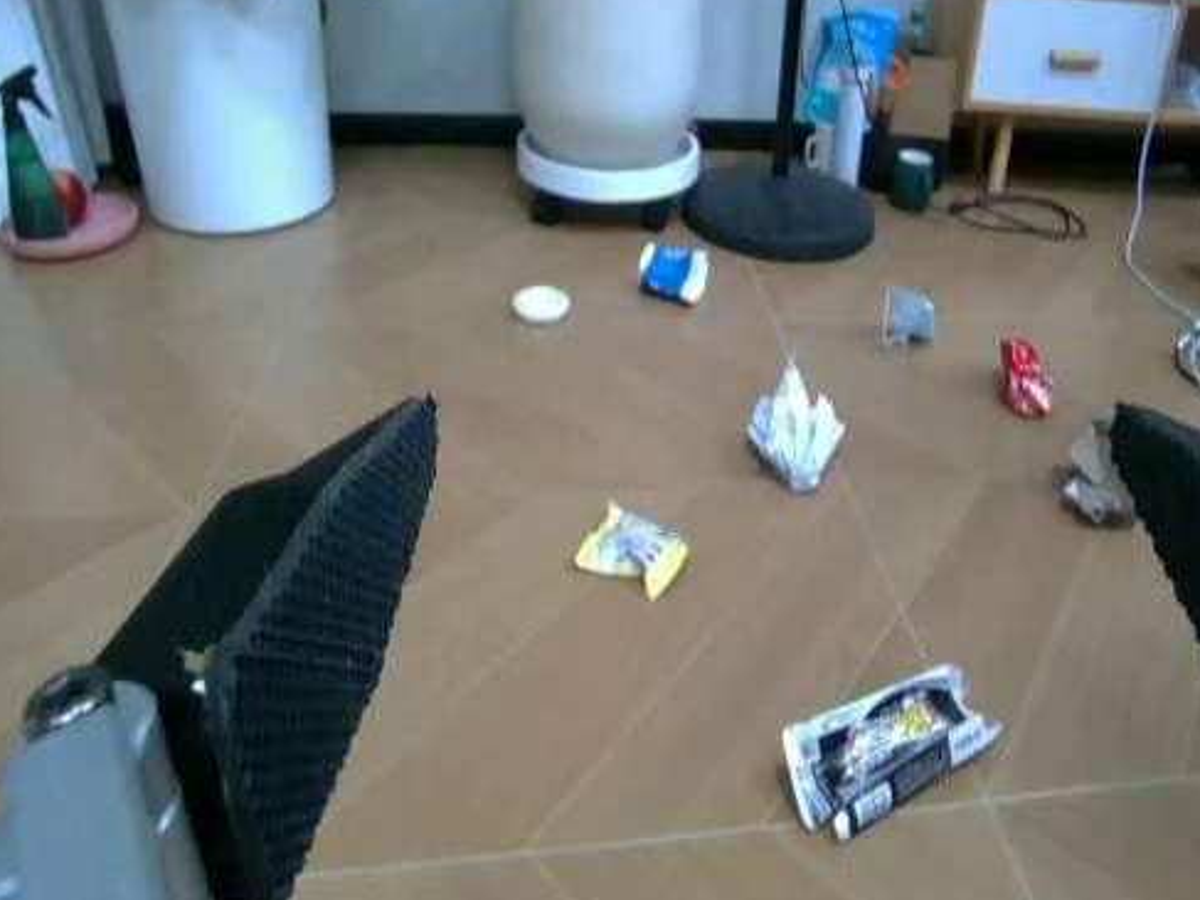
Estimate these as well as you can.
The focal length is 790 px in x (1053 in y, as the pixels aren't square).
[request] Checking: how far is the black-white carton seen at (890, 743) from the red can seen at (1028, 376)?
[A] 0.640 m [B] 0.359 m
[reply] A
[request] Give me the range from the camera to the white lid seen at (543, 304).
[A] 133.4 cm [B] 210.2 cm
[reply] A
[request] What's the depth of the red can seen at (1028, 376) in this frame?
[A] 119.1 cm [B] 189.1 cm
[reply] A
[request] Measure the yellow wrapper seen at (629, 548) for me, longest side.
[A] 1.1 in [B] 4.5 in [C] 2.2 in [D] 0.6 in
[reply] B
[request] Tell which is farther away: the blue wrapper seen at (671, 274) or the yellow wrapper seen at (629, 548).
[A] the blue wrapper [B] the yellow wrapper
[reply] A
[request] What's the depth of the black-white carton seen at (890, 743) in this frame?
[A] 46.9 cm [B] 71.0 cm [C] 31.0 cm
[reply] B
